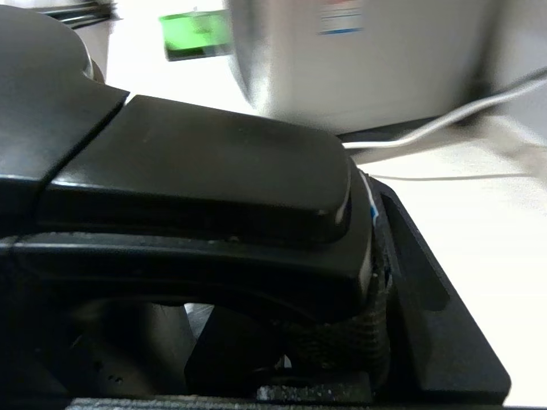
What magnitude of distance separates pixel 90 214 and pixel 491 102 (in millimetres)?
586

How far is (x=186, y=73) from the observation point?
2.555 ft

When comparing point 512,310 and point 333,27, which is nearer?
point 512,310

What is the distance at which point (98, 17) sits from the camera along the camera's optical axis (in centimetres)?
111.0

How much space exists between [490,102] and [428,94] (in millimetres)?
87

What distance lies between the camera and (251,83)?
1.741 feet

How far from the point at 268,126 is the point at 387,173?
0.457m

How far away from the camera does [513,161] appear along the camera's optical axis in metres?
0.537

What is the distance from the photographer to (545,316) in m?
0.347

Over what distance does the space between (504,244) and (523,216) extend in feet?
0.214

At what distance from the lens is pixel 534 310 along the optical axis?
353 mm

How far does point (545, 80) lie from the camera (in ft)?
1.527

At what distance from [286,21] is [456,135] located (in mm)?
353

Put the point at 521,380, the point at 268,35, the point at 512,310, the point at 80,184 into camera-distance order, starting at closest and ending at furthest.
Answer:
1. the point at 80,184
2. the point at 521,380
3. the point at 512,310
4. the point at 268,35

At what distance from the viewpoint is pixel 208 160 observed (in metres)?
0.066

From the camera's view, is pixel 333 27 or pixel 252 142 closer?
pixel 252 142

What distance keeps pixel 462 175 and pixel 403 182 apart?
0.099 meters

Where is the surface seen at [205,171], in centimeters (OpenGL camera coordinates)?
(-1.1, 0.6, -6.4)

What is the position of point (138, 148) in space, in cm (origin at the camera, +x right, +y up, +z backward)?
(-2.3, 1.0, -6.5)

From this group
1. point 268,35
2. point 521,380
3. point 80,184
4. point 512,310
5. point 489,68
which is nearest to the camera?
point 80,184

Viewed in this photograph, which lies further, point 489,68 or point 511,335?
point 489,68

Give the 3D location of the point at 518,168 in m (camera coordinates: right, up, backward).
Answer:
(0.368, 0.055, -0.525)

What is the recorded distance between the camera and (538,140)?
509 mm
